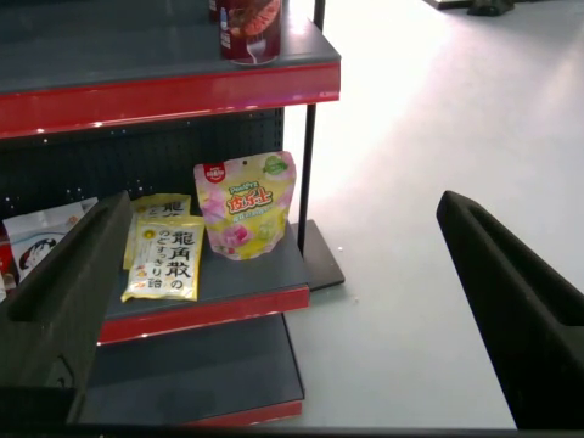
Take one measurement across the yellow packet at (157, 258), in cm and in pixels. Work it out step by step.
Physical size ≈ 12.2 cm
Edge pixels: (134, 256), (198, 262)
Size in pixels = √((198 - 134)² + (262 - 256)²) = 64 px
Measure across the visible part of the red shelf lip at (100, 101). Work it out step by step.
Physical size ≈ 4.1 cm
Edge pixels: (99, 85), (104, 127)
Size in pixels = √((104 - 99)² + (127 - 85)²) = 42 px
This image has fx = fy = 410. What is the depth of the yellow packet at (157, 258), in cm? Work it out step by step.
Distance from the camera = focal length × physical size / size in pixels = 410 × 12.2 / 64 = 78.2 cm
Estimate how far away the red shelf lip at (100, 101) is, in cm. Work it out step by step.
Distance from the camera = focal length × physical size / size in pixels = 410 × 4.1 / 42 = 40.0 cm
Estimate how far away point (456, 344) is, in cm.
135.1
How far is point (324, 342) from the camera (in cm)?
135.8
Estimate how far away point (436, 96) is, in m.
2.457
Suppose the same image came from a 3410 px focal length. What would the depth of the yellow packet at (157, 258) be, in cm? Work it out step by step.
Distance from the camera = focal length × physical size / size in pixels = 3410 × 12.2 / 64 = 650.0 cm
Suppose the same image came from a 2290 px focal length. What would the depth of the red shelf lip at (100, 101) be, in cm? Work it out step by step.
Distance from the camera = focal length × physical size / size in pixels = 2290 × 4.1 / 42 = 223.5 cm
